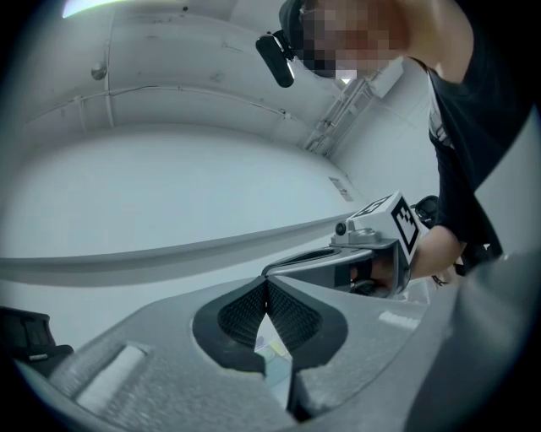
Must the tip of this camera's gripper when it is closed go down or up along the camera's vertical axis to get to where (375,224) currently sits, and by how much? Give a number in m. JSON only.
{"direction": "up", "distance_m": 0.041}

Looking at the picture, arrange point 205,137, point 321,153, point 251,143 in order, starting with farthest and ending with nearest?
point 321,153 > point 251,143 > point 205,137

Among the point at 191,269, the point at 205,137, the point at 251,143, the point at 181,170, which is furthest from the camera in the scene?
the point at 251,143

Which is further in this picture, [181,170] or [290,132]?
[290,132]

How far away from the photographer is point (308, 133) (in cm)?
207.9

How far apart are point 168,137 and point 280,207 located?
4.493 feet

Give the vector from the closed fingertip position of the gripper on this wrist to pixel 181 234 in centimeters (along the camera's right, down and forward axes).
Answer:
(-51.4, 6.9, 54.6)

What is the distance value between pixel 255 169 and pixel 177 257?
1.05 m

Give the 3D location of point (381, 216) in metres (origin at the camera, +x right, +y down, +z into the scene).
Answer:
(0.119, 0.003, 0.109)

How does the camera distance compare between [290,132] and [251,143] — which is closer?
[251,143]

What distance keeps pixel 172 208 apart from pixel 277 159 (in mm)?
1350

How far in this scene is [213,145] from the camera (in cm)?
123.6

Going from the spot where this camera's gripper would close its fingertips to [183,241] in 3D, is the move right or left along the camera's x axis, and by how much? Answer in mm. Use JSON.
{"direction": "left", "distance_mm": 492}

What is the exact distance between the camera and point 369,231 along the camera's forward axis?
0.12 metres

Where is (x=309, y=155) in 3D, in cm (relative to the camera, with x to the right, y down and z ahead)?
(78.2, -109.6, 225.4)

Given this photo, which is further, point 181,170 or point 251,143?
point 251,143

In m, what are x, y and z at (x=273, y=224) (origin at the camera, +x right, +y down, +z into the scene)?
(0.037, 0.084, 0.979)

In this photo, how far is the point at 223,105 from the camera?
1299 millimetres

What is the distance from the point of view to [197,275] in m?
0.70

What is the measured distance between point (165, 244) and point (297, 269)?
2.536 feet

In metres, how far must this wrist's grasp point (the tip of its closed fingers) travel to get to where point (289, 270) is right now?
0.01

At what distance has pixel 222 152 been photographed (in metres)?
1.23

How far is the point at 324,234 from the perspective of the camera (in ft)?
4.62

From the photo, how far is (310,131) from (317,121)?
0.39 meters

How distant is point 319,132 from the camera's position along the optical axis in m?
2.07

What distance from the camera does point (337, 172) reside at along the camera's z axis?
2.43 m

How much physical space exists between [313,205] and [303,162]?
2.968 feet
